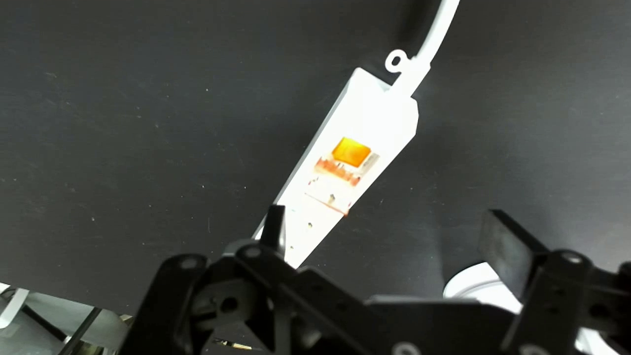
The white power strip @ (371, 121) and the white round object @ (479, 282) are 19.7 centimeters apart.
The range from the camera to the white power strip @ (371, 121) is 23.7 centimeters.
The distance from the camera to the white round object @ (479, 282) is 33.0 centimeters.
